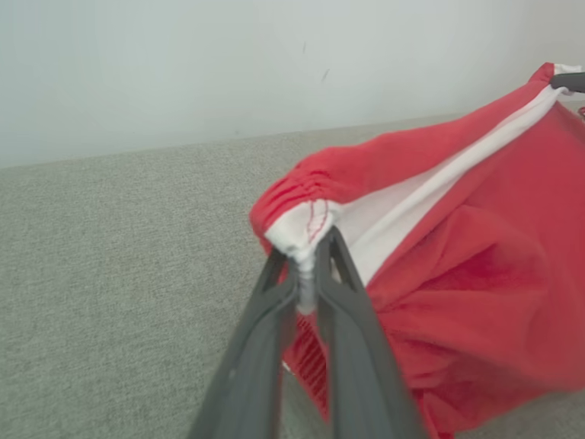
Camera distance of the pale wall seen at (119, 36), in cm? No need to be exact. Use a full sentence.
The range from the camera to the pale wall seen at (119, 36) is 38 centimeters.

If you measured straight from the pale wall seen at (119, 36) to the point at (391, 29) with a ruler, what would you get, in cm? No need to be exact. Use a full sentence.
Measured point to point, the pale wall seen at (119, 36) and the point at (391, 29) are 33 centimeters apart.

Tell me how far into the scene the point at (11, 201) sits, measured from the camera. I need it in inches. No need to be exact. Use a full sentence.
The estimated depth of the point at (11, 201) from the camera is 9 inches.

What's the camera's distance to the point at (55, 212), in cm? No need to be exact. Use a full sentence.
The range from the camera to the point at (55, 212) is 22 centimeters.

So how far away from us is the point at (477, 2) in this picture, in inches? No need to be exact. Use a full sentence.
Looking through the camera, the point at (477, 2) is about 20 inches away.

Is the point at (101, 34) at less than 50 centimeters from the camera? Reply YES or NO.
YES

